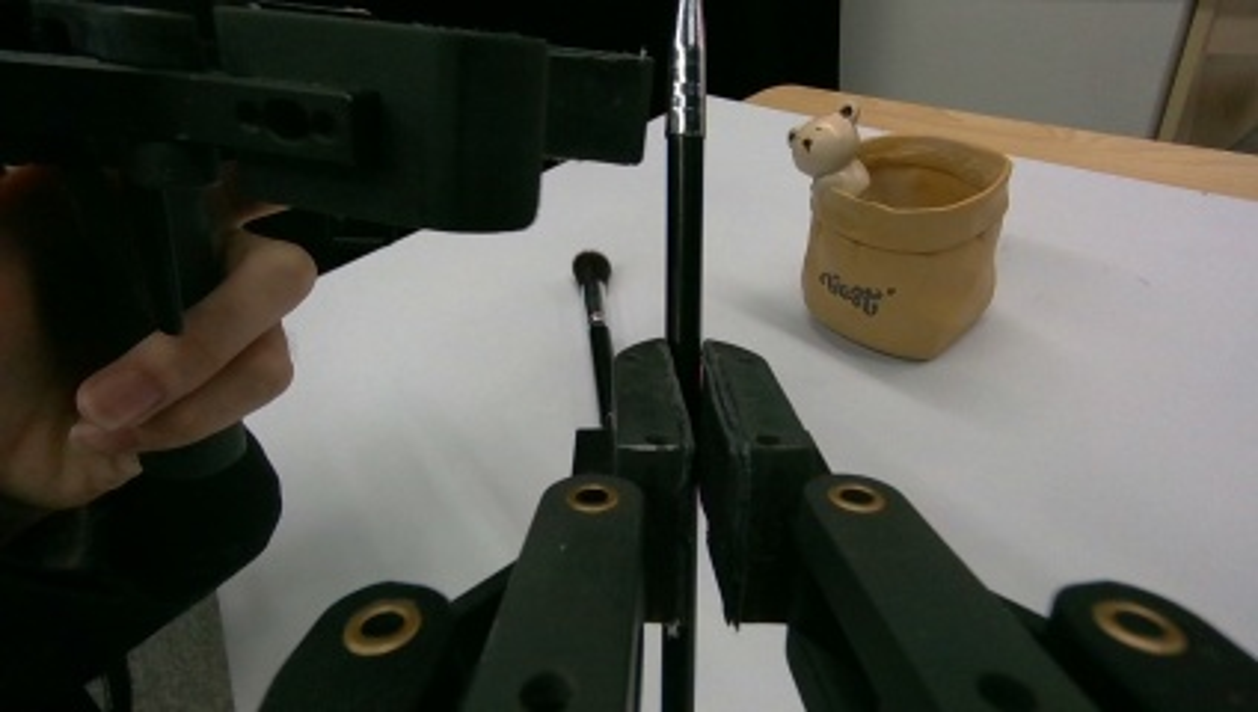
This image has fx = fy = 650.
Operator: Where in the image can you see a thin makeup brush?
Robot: [683, 191]
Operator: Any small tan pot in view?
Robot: yep
